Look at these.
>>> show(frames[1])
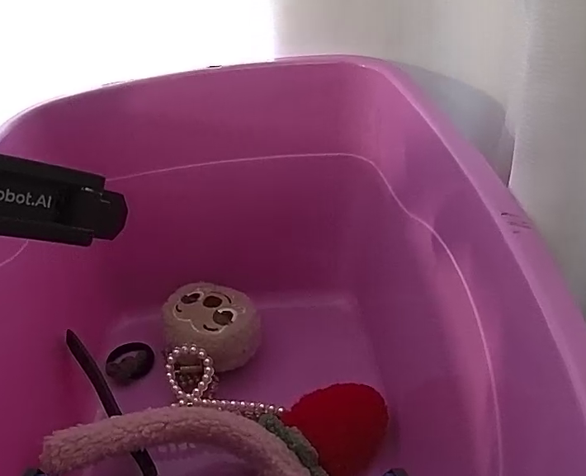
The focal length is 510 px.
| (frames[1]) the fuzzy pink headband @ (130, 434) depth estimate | 0.248 m. |
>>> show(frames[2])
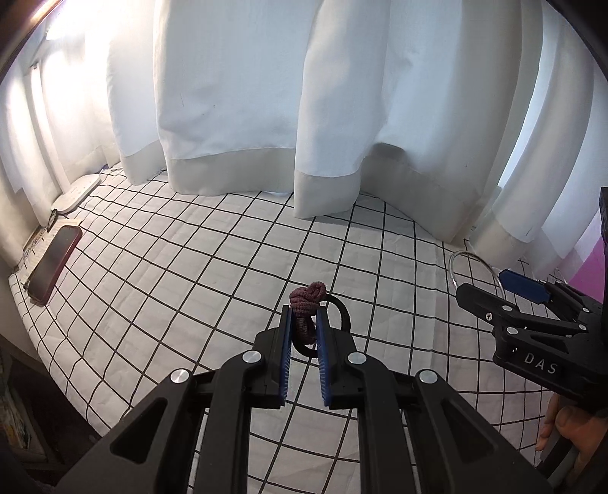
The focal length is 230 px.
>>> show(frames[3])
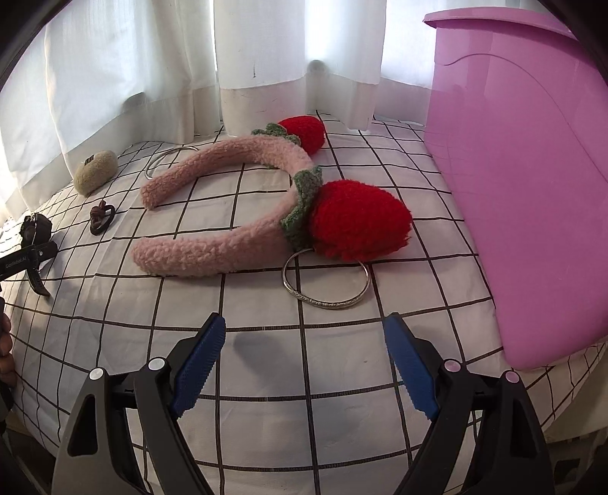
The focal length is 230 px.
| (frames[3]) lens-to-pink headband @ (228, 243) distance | 0.123 m. |
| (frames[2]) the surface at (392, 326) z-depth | 0.211 m. |
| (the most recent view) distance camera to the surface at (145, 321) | 0.119 m. |
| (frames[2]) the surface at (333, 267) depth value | 0.254 m. |
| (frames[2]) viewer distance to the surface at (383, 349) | 0.195 m. |
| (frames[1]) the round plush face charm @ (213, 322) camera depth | 0.332 m. |
